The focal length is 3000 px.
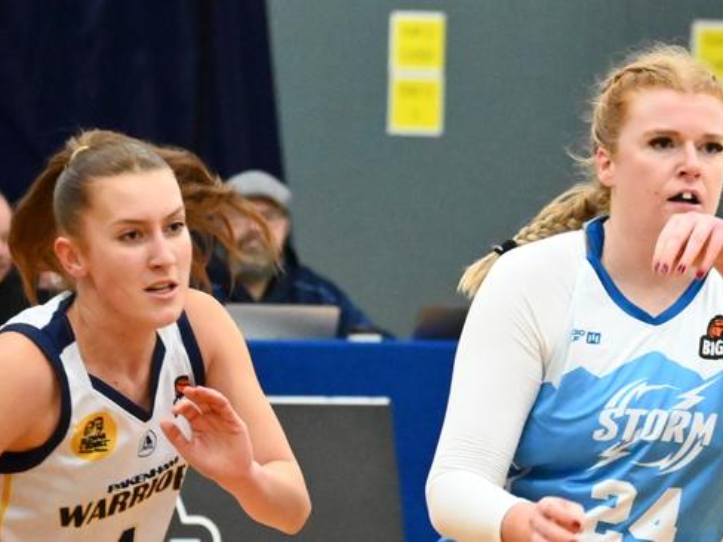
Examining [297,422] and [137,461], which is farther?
[297,422]

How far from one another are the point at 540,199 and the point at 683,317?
13379mm

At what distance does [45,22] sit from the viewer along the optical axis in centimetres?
1526

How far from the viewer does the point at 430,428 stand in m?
9.64

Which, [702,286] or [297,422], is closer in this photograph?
[702,286]

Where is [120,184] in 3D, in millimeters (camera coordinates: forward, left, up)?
(5526, 443, 160)

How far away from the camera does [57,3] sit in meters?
15.3

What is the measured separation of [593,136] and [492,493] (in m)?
0.94

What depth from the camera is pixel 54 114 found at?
15363mm

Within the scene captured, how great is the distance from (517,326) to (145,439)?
0.74 m

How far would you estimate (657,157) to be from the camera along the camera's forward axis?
5539 mm

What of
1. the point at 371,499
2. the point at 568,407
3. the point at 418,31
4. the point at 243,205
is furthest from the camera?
the point at 418,31

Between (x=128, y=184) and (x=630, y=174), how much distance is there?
0.94 m

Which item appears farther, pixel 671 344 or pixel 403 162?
pixel 403 162

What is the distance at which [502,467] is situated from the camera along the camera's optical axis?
5.59 m

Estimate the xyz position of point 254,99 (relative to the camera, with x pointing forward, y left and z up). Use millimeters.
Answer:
(15743, 564, 899)

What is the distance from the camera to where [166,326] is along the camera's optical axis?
5783mm

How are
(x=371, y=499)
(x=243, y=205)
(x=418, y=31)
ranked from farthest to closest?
(x=418, y=31)
(x=371, y=499)
(x=243, y=205)

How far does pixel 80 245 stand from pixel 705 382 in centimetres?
120

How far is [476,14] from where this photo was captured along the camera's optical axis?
18.9 m

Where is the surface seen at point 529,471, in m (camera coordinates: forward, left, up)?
(5.76, -0.32, -0.39)

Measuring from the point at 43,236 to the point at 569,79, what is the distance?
42.9 feet

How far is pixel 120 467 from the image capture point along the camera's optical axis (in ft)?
18.6
